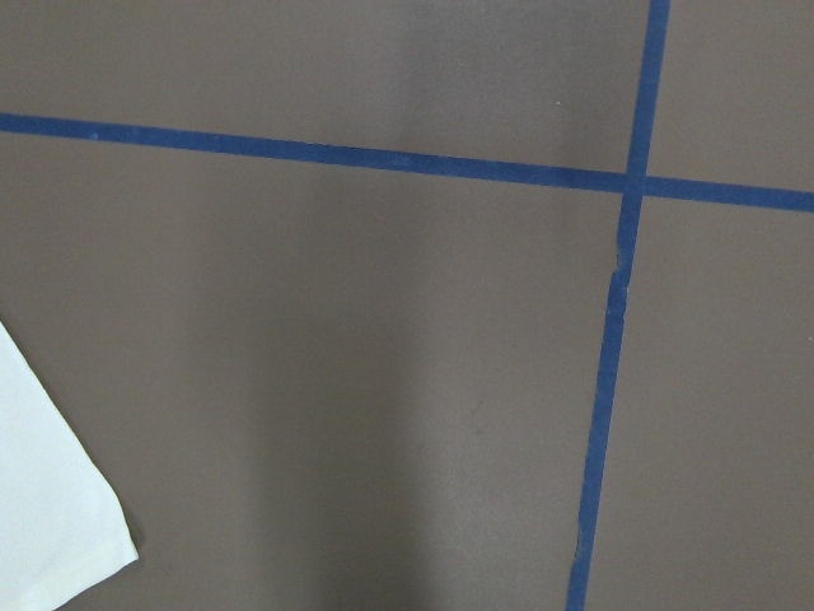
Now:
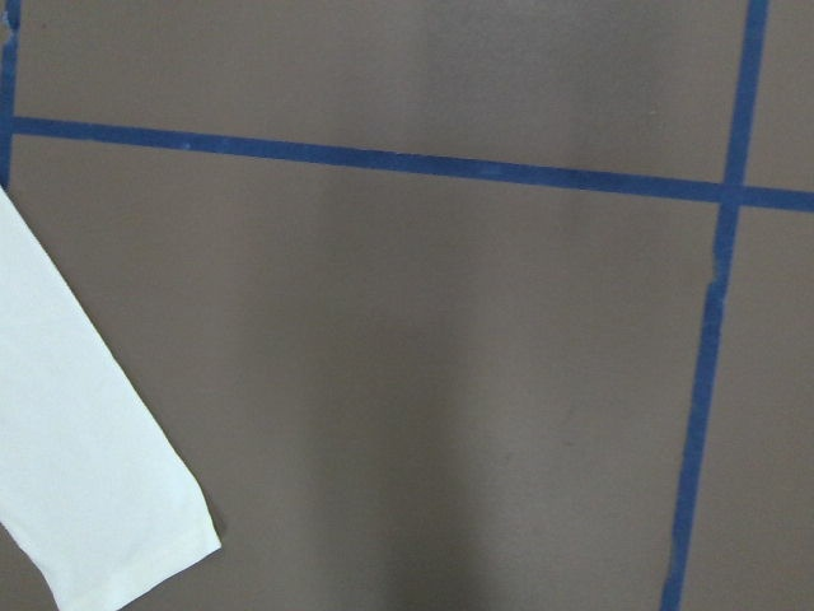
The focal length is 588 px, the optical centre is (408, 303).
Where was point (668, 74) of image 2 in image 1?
[573, 65]
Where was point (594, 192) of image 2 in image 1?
[504, 183]
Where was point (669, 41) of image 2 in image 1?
[574, 33]
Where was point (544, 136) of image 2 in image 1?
[454, 127]
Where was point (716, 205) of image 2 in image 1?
[620, 195]
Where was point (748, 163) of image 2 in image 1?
[651, 153]
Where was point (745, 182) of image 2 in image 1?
[648, 172]
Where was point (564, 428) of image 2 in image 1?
[478, 416]
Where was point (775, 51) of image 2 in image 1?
[675, 43]
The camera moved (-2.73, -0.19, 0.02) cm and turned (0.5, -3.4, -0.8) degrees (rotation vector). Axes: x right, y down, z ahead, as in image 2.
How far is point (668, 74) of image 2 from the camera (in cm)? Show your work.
Match in image 1: (573, 65)
Lens distortion: small
Without the rotation = (573, 65) rotated by (-0.5, 3.4, 0.8) degrees = (614, 69)
Disparity in x = 614 - 668 = -54 px
Pixels from centre = 614 - 408 = 206 px
Depth = (focal length * move right - pixels from centre * move ahead) / disparity = (588 * (-2.73) - 206 * 0.02) / (-54) = (-1605.24 - 4.12) / (-54) = -1609.36 / (-54) = 29.8 cm
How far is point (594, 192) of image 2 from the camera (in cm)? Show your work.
Match in image 1: (504, 183)
Lens distortion: small
Without the rotation = (504, 183) rotated by (-0.5, 3.4, 0.8) degrees = (542, 189)
Disparity in x = 542 - 594 = -52 px
Pixels from centre = 542 - 408 = 134 px
Depth = (focal length * move right - pixels from centre * move ahead) / disparity = (588 * (-2.73) - 134 * 0.02) / (-52) = (-1605.24 - 2.68) / (-52) = -1607.92 / (-52) = 30.9 cm
